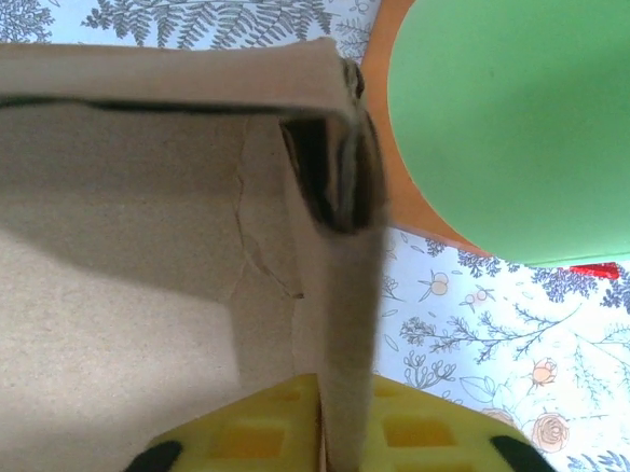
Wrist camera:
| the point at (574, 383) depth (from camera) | 279 millimeters. |
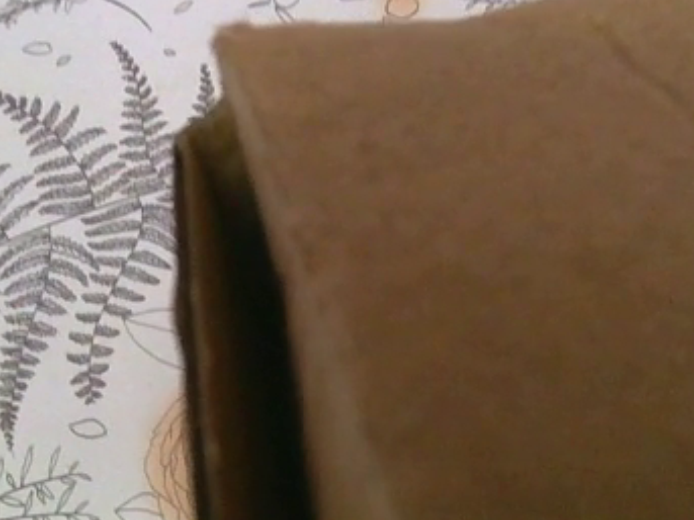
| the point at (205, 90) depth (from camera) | 215 millimeters. |
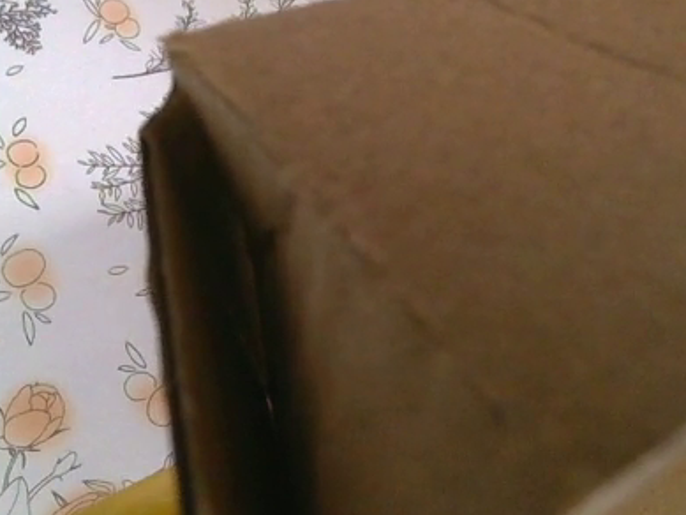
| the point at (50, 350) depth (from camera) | 206 millimeters. |
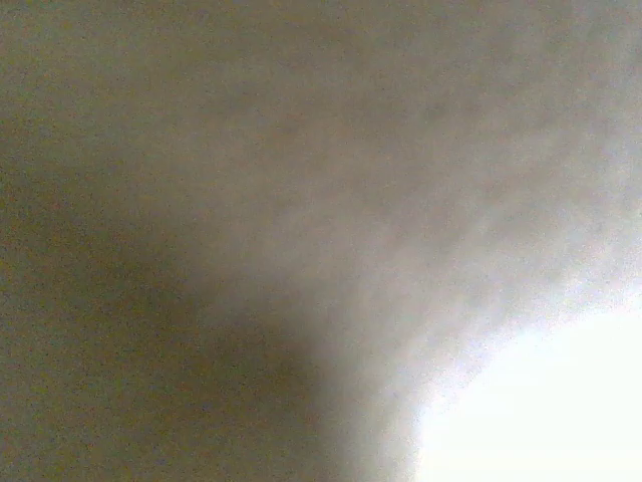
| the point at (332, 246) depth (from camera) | 15 millimeters. |
